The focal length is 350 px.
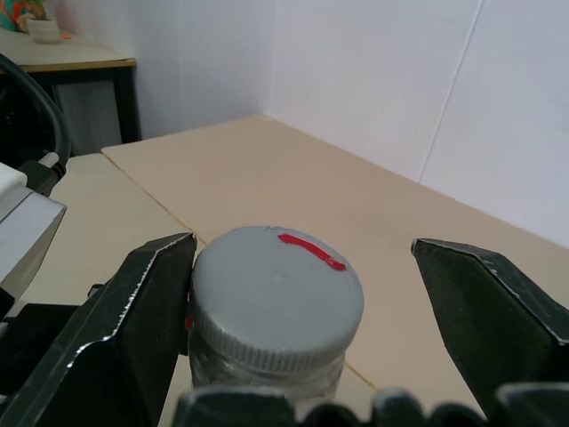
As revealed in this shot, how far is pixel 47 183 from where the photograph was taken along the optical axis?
0.11 m

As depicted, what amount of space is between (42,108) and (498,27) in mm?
616

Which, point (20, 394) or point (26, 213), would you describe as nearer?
point (20, 394)

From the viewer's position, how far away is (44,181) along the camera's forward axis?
0.11 m

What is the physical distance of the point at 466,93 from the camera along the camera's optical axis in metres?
0.57

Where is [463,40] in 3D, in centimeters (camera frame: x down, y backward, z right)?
(-27.4, -55.1, 29.5)

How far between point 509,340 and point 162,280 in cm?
6.7

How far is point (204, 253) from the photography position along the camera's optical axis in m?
0.09

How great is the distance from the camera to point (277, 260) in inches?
3.49

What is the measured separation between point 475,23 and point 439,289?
0.61 m

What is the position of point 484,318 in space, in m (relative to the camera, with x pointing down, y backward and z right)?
(0.022, -0.070, 0.042)

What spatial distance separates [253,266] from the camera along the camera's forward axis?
86mm

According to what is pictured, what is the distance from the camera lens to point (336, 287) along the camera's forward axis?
84 millimetres

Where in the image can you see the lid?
[277, 298]

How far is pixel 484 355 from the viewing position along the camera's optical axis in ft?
0.23

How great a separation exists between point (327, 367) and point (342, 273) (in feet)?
0.08

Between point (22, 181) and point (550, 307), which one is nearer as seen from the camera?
point (550, 307)
